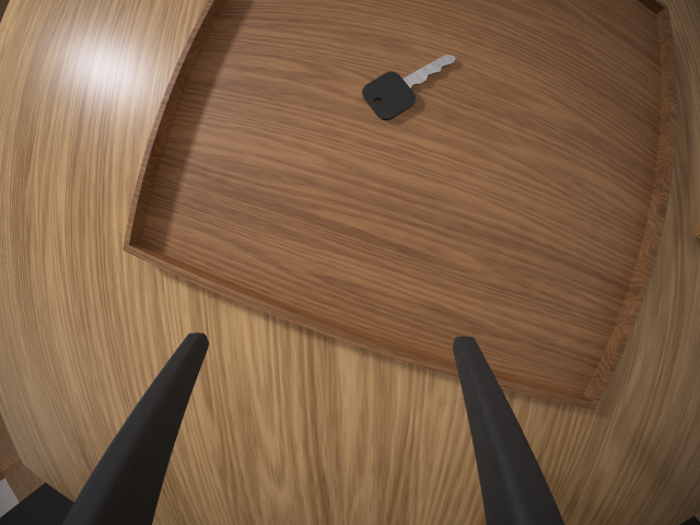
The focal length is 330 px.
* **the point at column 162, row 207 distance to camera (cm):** 17.0
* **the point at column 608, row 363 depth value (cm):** 14.3
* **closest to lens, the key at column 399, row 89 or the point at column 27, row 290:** key at column 399, row 89
